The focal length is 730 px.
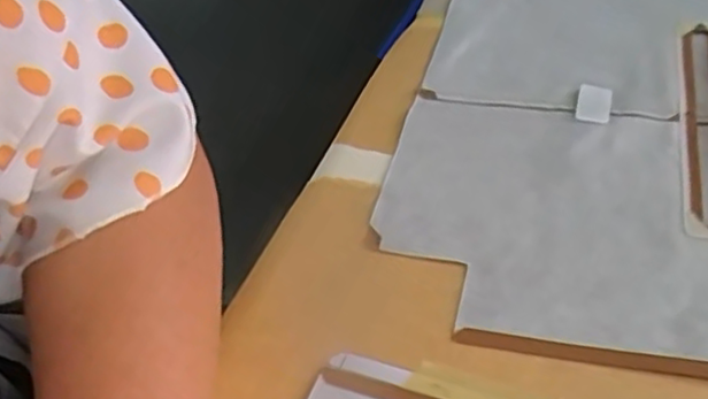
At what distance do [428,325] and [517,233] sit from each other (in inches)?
2.74

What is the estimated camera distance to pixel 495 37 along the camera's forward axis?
49.2cm

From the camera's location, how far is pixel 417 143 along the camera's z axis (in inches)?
16.52

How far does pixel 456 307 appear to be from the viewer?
0.337 m

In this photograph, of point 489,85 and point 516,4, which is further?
point 516,4

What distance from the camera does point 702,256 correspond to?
33.7 cm

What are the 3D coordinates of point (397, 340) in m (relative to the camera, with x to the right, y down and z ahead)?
(0.020, 0.064, 0.329)

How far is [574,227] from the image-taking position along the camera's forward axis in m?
0.358

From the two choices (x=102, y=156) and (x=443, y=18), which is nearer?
(x=102, y=156)

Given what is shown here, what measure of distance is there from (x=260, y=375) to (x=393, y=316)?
66mm

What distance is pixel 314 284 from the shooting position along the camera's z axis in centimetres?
35.8

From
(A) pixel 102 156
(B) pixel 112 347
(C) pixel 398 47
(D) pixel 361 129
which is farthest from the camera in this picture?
(C) pixel 398 47

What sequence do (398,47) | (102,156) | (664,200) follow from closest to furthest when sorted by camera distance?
1. (102,156)
2. (664,200)
3. (398,47)

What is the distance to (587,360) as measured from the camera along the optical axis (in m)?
0.310

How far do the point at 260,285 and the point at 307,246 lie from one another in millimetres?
34

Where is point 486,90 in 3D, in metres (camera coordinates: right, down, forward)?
(0.084, -0.068, 0.454)

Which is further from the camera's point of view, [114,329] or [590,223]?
[590,223]

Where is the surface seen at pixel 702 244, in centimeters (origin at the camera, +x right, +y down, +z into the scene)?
(17.0, 2.2, 34.1)

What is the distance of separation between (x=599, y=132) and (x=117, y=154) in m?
0.256

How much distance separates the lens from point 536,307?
0.331 m

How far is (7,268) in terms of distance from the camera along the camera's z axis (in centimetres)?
33.2

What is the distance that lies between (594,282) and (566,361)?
4.5 cm

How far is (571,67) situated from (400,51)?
0.112 m
